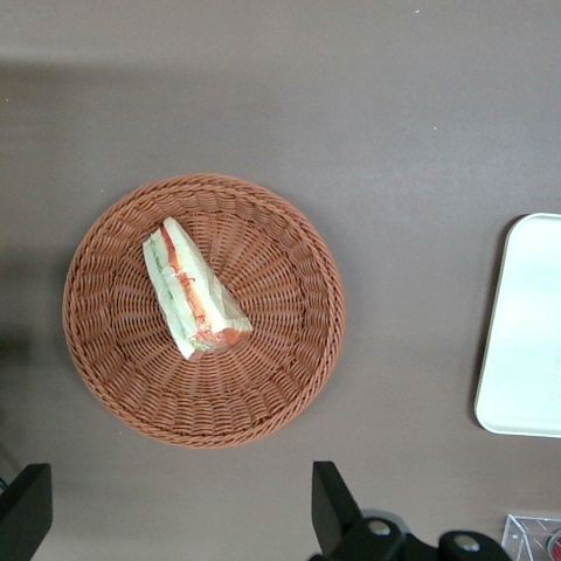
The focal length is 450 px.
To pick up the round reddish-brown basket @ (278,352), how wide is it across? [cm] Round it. approx. 29 cm
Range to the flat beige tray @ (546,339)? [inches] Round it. approx. 21 in
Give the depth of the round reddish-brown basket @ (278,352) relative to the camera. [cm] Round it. approx. 52 cm
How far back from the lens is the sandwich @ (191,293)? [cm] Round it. approx. 41 cm
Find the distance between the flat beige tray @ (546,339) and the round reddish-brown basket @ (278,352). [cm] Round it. approx. 32 cm
